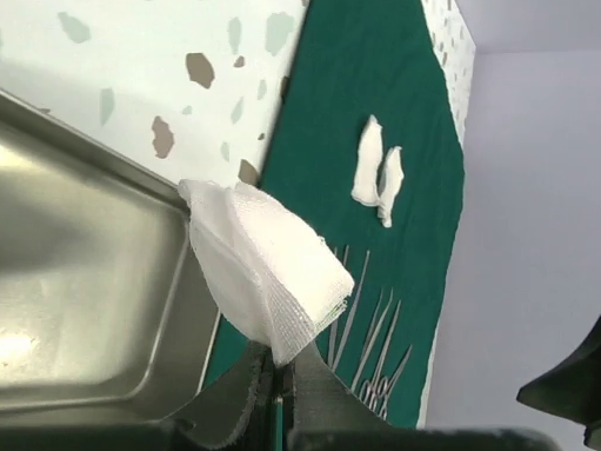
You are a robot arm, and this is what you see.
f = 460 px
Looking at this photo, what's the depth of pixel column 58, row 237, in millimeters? Around 158 millimeters.
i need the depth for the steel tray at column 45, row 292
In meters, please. I'd estimate 0.156 meters.
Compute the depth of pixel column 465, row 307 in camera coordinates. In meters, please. Maybe 0.827 meters.
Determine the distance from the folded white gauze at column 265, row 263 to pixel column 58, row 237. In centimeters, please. Just about 8.8 centimeters.
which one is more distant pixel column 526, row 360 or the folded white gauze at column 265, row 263 Pixel column 526, row 360 is the farther one.
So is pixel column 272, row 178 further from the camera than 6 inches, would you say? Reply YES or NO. YES
